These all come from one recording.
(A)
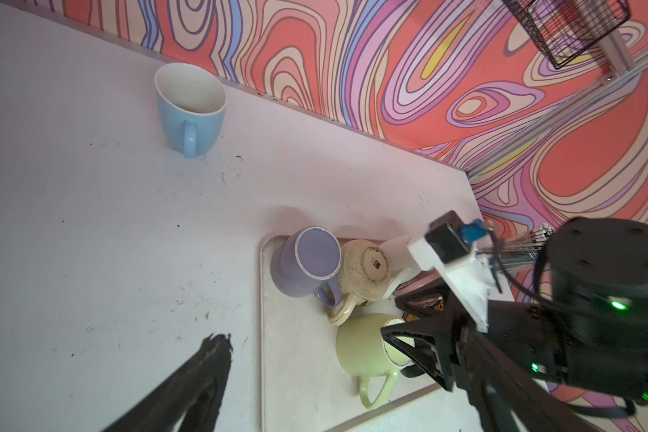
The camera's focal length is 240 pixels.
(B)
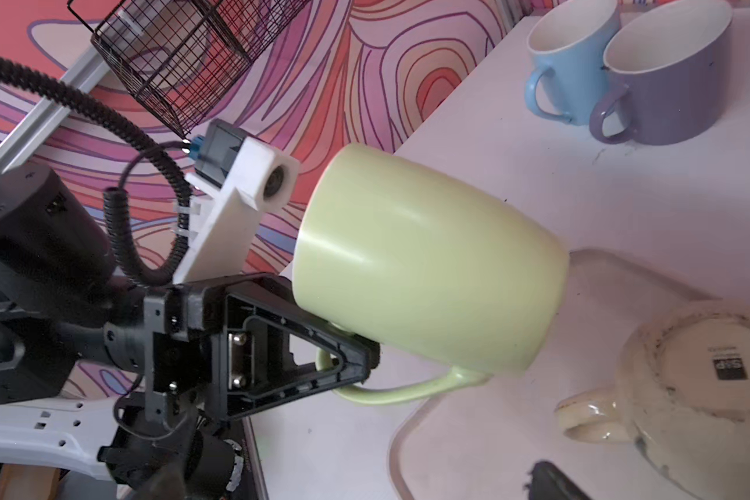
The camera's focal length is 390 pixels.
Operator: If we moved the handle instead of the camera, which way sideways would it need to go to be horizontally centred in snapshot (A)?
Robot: right
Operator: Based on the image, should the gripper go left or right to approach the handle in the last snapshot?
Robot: right
